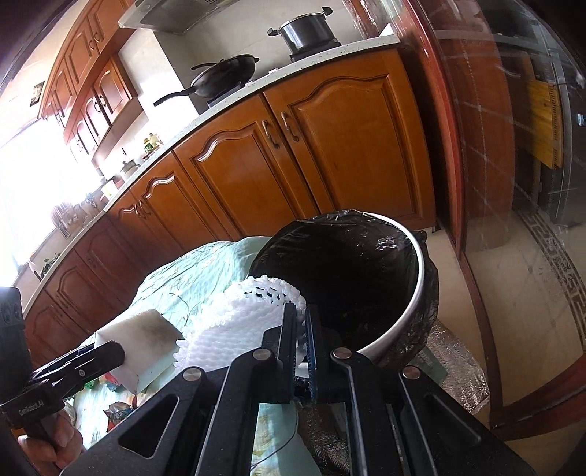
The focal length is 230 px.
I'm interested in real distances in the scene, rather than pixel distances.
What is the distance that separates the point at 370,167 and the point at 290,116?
12.32 inches

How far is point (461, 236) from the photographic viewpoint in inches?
24.22

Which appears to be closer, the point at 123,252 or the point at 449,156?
the point at 449,156

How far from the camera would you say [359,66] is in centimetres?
47.4

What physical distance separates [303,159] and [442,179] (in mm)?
532

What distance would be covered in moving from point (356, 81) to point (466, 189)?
448 millimetres

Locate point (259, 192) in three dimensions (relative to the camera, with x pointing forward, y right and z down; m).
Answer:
(0.849, -0.147, -0.230)

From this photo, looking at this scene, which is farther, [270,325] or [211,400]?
[270,325]

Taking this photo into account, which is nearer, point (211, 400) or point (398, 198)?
point (211, 400)

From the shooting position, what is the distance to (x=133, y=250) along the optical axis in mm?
1313

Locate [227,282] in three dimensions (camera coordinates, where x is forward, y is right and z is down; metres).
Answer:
(0.335, -0.108, 0.048)

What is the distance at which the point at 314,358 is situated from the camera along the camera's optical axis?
0.259ft

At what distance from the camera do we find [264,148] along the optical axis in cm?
71.9

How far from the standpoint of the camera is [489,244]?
1.342ft

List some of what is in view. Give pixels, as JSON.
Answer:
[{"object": "white foam fruit net", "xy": [234, 322]}]

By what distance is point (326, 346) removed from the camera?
0.085 m

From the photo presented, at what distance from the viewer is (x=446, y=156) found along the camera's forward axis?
59.7 centimetres

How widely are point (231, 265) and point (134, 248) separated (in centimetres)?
139.1
